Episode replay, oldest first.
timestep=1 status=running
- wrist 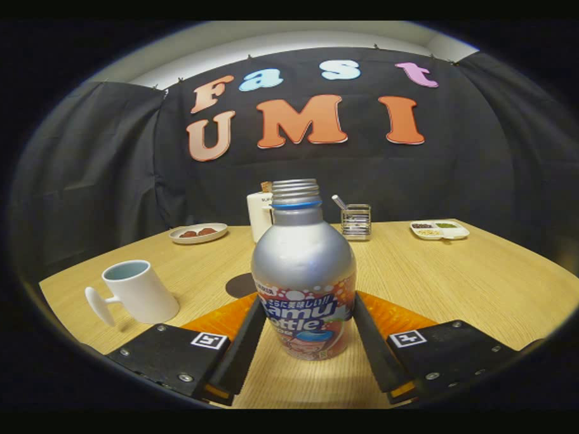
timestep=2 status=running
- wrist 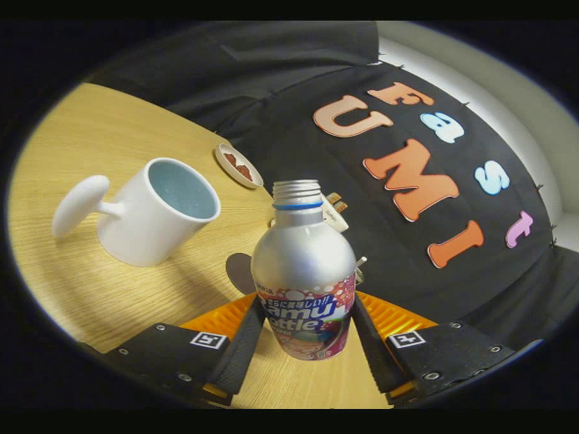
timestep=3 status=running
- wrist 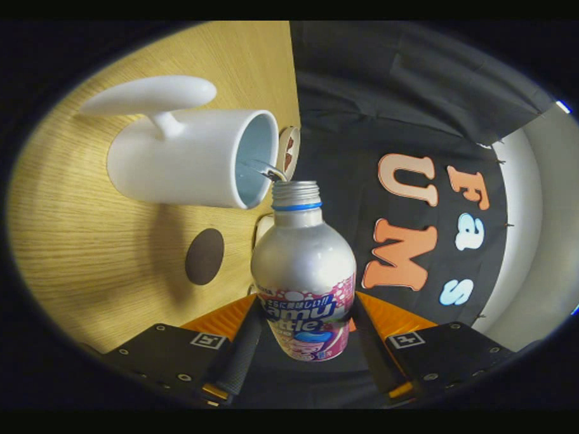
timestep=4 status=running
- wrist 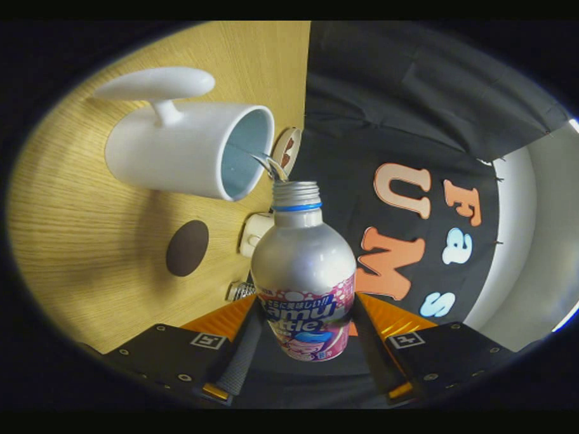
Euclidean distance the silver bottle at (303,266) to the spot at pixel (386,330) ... 6 centimeters
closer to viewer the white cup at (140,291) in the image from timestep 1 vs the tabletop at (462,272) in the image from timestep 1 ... The white cup
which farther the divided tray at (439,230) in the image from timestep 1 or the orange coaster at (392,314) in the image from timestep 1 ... The divided tray
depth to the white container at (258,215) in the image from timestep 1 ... 52 centimeters
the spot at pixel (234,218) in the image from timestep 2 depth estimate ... 42 centimeters
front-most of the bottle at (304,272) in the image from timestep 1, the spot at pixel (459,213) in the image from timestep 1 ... The bottle at (304,272) in the image from timestep 1
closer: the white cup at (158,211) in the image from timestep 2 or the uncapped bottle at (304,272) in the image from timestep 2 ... The uncapped bottle
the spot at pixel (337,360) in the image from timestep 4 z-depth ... 72 centimeters
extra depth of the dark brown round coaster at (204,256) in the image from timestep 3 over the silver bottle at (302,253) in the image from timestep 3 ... 18 centimeters
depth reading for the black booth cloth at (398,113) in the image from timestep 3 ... 73 centimeters
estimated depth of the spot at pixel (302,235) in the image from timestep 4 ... 11 centimeters
